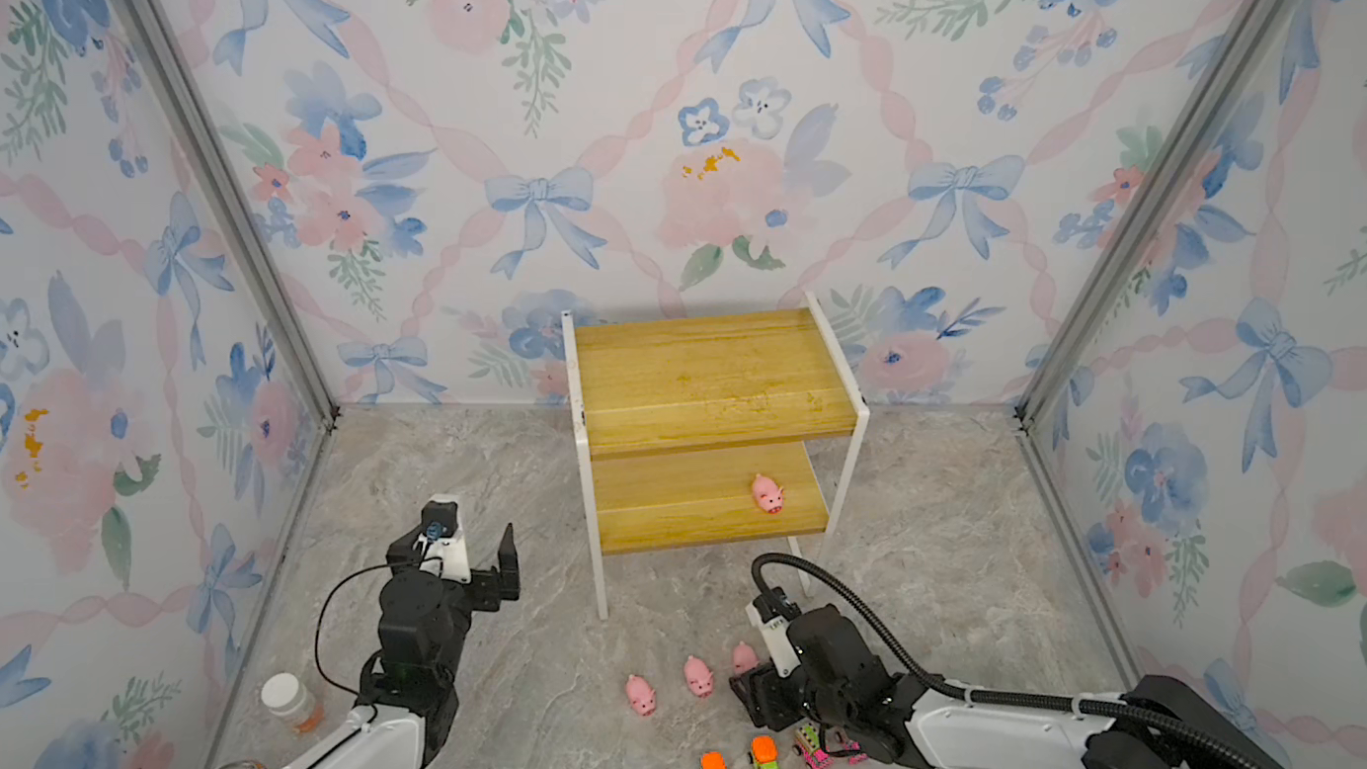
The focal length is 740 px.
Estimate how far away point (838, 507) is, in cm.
84.3
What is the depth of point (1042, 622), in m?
0.983
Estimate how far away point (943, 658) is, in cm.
95.4
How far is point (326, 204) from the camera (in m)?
0.982
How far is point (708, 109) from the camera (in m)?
0.897
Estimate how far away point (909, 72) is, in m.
0.853
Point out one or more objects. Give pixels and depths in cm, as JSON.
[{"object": "white wooden two-tier shelf", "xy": [717, 431], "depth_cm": 74.9}, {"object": "white cap orange bottle", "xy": [284, 696], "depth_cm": 83.5}]
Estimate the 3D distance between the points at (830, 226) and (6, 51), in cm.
88.8
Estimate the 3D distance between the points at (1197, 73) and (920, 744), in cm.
83.2
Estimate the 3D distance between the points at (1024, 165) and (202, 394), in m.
1.088
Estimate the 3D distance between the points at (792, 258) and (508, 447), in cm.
51.6
